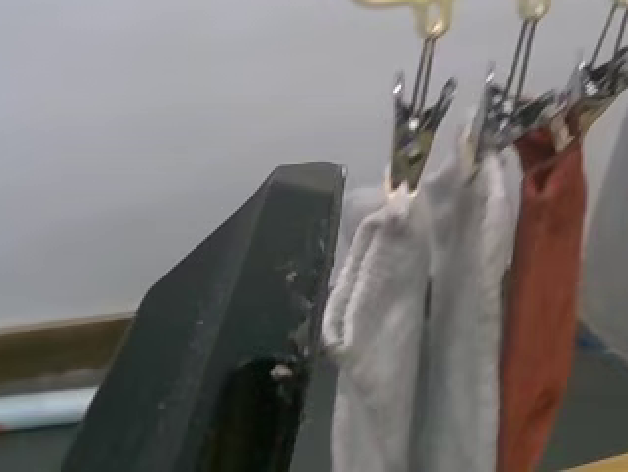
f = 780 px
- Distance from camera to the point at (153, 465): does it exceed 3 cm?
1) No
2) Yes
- 2)
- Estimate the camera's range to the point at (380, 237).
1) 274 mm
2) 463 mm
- 1)
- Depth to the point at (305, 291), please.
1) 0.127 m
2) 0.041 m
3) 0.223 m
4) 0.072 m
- 4)
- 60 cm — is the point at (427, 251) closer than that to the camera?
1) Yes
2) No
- 1)
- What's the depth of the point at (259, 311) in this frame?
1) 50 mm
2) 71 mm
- 2)
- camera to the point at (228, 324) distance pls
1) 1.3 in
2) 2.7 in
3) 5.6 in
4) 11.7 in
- 2)
